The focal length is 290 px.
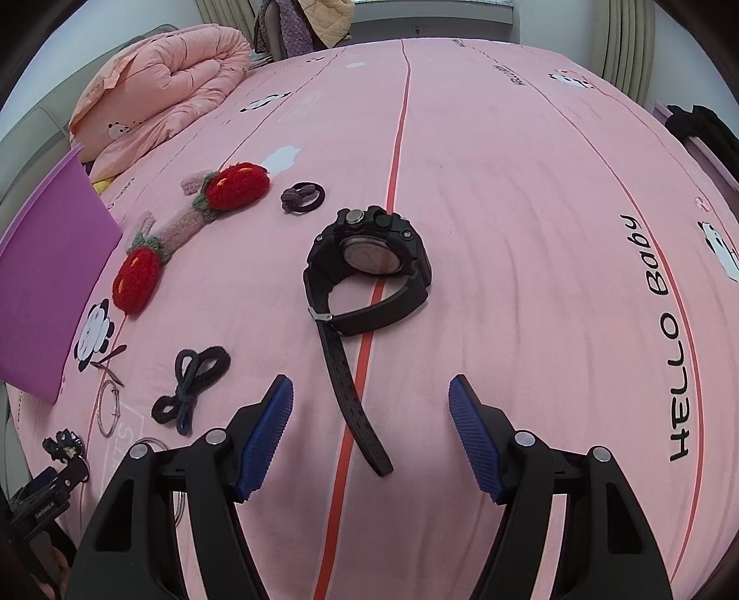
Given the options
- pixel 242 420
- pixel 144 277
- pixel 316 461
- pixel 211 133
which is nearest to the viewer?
pixel 242 420

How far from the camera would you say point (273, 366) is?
15.7 centimetres

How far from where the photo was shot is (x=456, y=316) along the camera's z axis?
152 millimetres

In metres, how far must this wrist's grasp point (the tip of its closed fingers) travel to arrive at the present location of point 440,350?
0.042

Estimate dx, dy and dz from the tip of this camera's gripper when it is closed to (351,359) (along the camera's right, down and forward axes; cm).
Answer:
(-1.2, -1.3, 2.1)

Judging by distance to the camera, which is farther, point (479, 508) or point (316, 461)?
point (316, 461)

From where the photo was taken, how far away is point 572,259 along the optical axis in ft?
0.512

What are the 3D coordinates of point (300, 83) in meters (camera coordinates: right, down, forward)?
(-0.181, -0.591, 0.529)

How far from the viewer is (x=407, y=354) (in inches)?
5.76

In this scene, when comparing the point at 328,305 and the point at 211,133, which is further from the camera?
the point at 211,133

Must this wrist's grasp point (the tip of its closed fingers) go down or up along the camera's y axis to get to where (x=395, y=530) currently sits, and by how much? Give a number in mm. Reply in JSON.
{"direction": "down", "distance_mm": 64}

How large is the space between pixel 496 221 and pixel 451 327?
0.307 ft

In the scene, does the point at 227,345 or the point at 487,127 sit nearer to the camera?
the point at 227,345

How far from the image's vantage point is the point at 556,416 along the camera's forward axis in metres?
0.115

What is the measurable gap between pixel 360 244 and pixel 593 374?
15.0cm

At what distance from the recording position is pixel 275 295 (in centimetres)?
18.3

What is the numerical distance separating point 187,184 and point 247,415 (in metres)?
0.369

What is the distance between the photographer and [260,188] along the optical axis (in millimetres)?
240

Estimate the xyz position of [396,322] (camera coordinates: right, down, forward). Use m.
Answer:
(0.014, 0.004, 0.156)

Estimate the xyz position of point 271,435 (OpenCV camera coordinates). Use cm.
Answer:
(-3.5, 4.2, 8.9)

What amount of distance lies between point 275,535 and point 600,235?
29.3cm

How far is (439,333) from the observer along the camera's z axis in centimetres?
14.9

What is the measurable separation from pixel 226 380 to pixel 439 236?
0.550ft

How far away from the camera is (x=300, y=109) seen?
38.9 centimetres

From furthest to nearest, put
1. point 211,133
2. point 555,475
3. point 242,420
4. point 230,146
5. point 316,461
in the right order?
1. point 211,133
2. point 230,146
3. point 316,461
4. point 242,420
5. point 555,475

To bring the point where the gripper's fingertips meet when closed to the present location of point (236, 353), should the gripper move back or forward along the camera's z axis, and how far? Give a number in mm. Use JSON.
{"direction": "forward", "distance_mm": 36}

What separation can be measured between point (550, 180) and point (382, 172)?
6.15 inches
